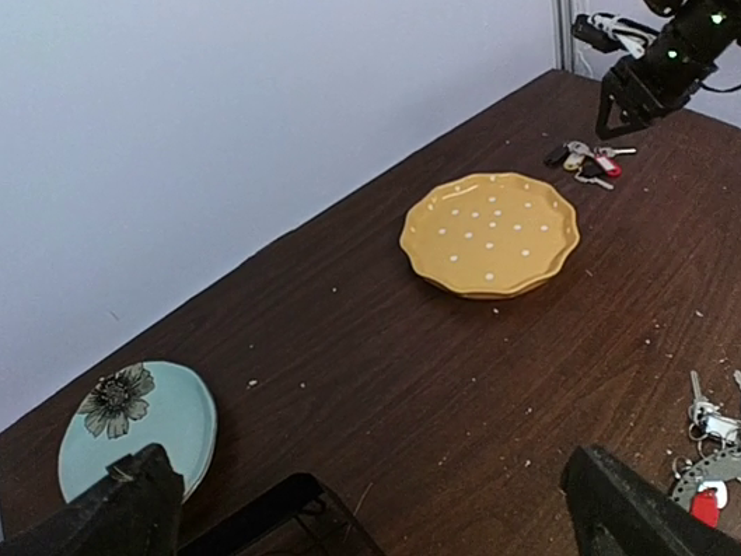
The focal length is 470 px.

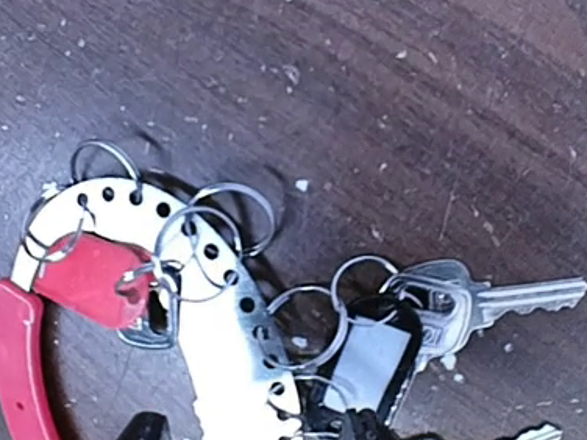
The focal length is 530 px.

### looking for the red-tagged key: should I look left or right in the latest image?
Left.

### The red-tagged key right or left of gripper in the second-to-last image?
Right.

